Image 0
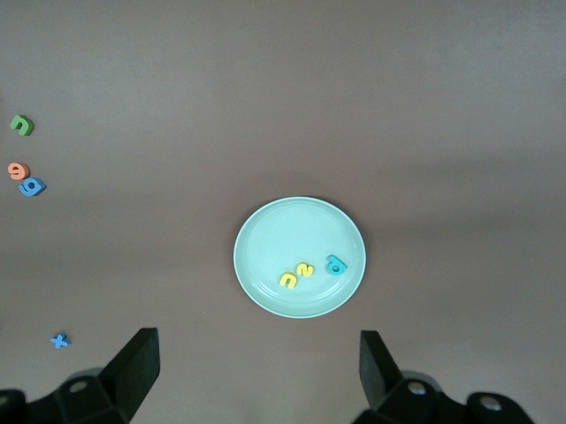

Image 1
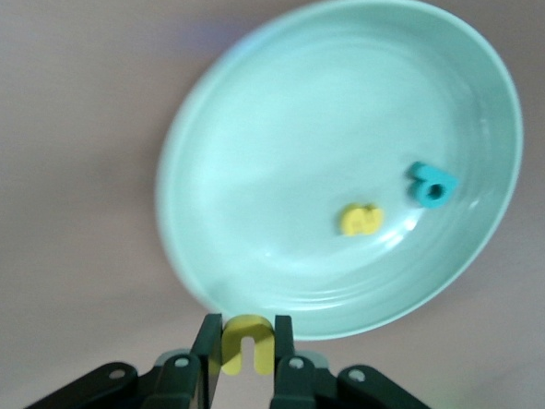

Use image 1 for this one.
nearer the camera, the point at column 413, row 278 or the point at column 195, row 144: point at column 195, row 144
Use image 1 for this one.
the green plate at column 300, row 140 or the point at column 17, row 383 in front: green plate at column 300, row 140
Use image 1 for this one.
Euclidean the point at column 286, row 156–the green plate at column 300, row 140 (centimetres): 1.1
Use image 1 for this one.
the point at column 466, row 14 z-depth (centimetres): 18.2
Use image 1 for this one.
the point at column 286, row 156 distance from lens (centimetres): 19.6
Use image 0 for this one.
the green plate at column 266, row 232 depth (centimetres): 52.5
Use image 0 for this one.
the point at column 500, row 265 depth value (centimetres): 52.3
